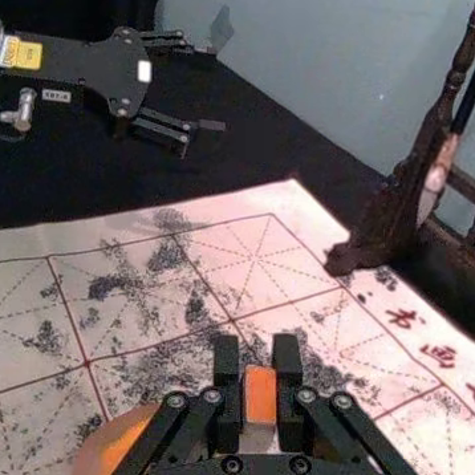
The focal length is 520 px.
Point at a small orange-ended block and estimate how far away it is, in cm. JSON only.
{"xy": [262, 381], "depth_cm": 14.4}
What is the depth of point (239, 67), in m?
0.765
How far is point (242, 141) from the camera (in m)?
0.579
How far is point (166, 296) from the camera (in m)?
0.360
